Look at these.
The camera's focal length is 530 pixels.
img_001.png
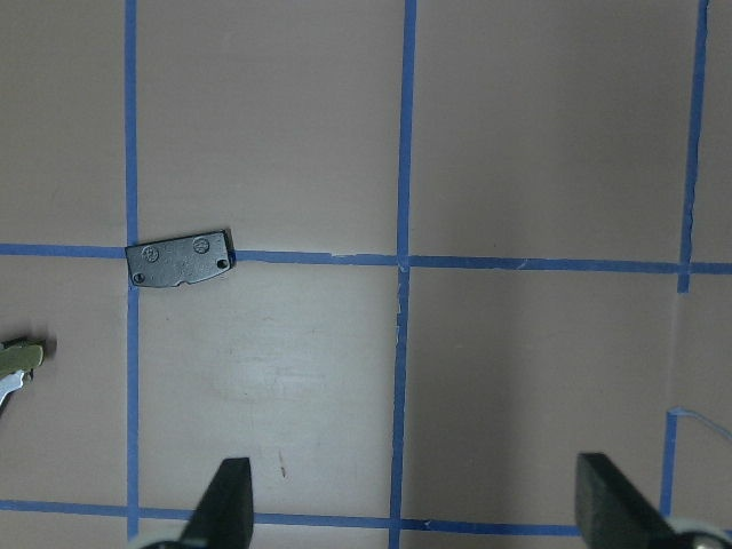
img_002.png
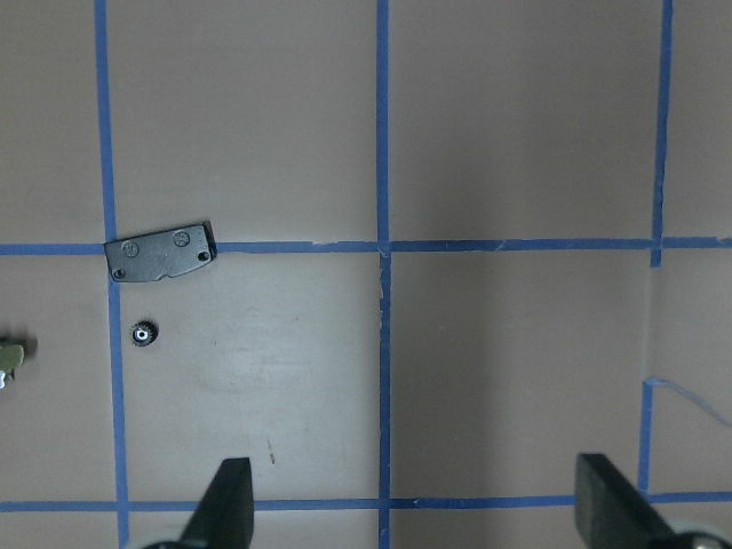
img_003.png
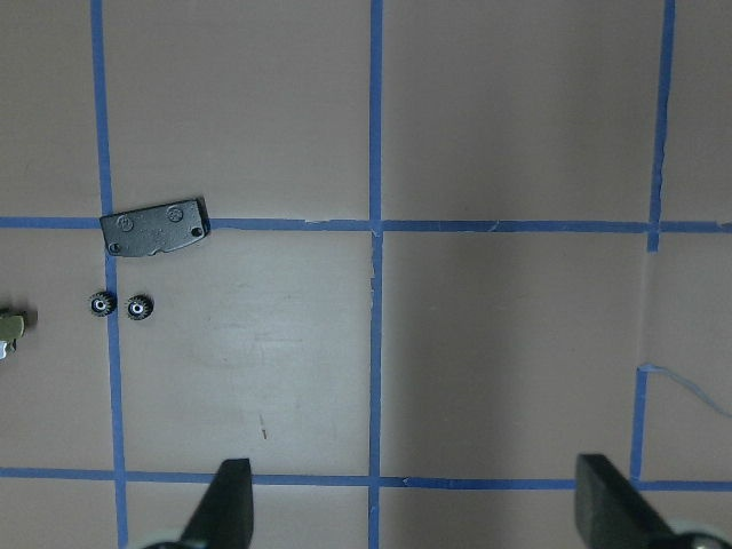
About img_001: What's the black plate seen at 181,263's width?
3.9 cm
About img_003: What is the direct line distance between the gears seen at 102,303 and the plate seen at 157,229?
8.6 cm
